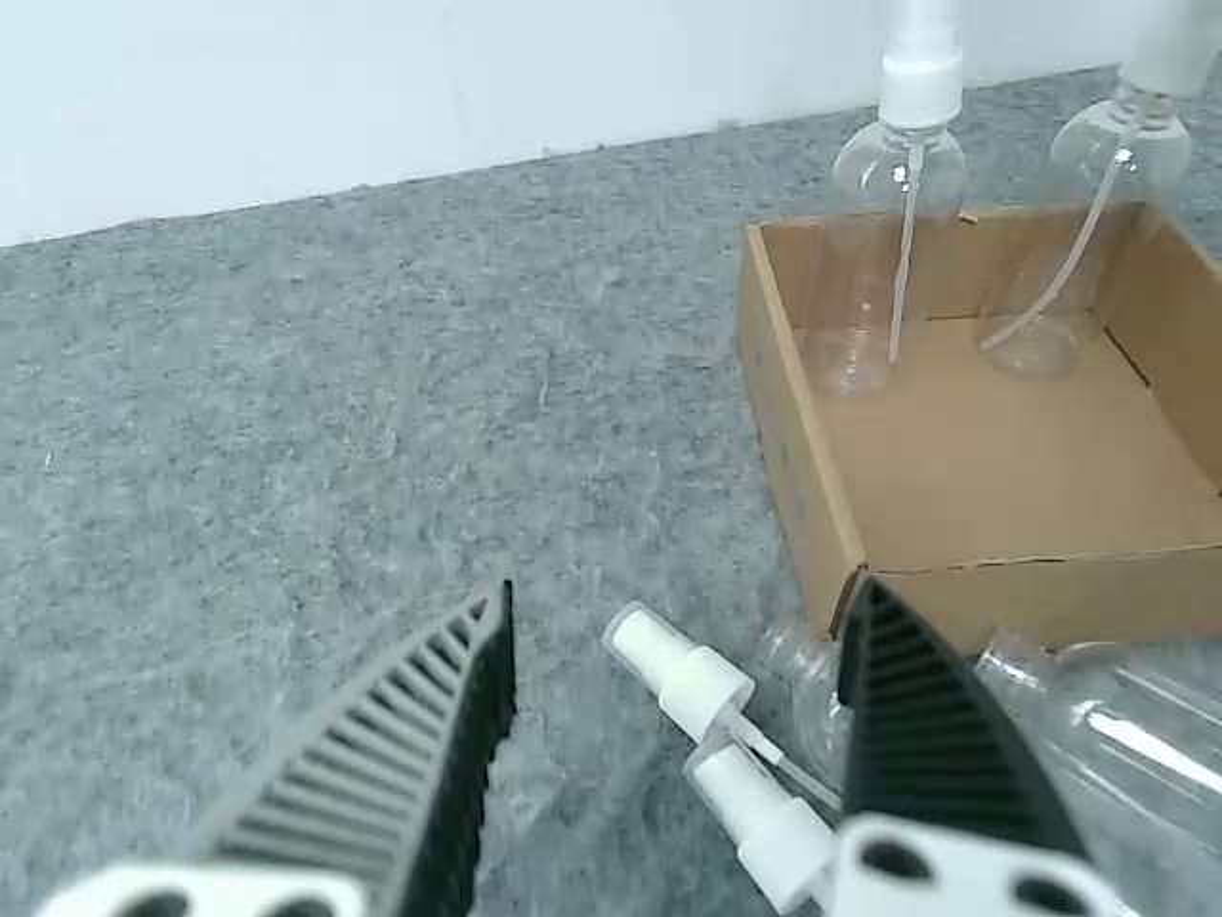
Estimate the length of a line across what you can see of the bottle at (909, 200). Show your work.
Real size ≈ 4.1 cm
Edges: (833, 175), (954, 216)
Size in the image = √((954 − 833)² + (216 − 175)²) = 128 px
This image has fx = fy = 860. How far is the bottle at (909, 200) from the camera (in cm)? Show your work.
Distance from the camera = focal length × real size / size in the image = 860 × 4.1 / 128 = 27.5 cm
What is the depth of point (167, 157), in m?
0.406
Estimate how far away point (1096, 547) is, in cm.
27.6
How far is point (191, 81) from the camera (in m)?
0.386
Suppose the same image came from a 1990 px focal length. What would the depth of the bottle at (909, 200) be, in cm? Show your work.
Distance from the camera = focal length × real size / size in the image = 1990 × 4.1 / 128 = 63.7 cm
